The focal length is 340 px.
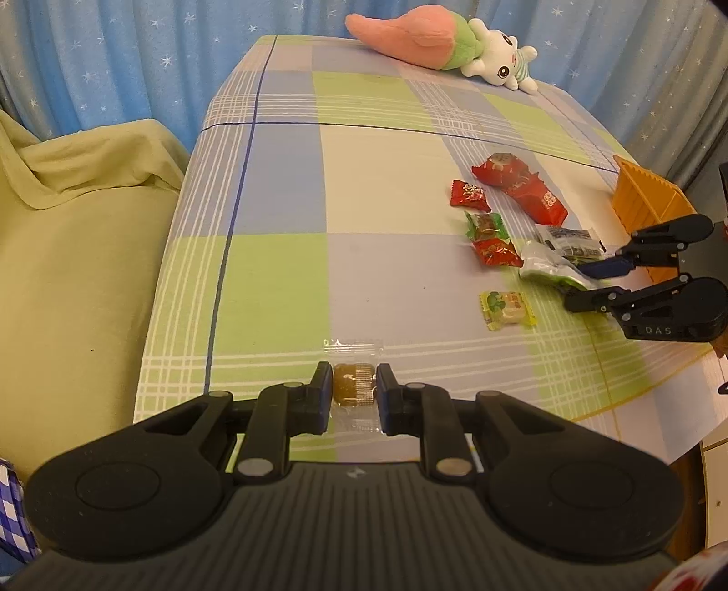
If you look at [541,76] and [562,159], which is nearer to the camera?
[562,159]

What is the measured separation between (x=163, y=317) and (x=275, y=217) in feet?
0.40

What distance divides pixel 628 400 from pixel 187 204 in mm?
424

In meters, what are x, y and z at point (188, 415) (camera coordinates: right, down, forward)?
(-0.046, 0.035, 0.081)

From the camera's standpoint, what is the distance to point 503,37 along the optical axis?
1.557ft

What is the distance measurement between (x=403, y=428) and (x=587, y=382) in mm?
213

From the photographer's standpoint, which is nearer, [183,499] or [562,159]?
[183,499]

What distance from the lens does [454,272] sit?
0.857 feet

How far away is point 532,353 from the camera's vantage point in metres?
0.23

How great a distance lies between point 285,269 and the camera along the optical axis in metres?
0.24

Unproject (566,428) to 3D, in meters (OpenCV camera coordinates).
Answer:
(0.051, 0.034, 0.066)

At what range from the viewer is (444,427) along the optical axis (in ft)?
0.25

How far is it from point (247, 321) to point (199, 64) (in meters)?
0.80

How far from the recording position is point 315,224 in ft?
0.89

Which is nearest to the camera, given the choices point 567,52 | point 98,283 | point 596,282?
point 596,282

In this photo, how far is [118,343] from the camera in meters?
0.51

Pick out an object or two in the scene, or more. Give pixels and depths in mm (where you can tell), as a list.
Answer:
- counter (272, 254): 248 mm
- orange bin (645, 204)
- plush toy (436, 43): 456 mm

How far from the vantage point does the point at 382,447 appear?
0.597 feet
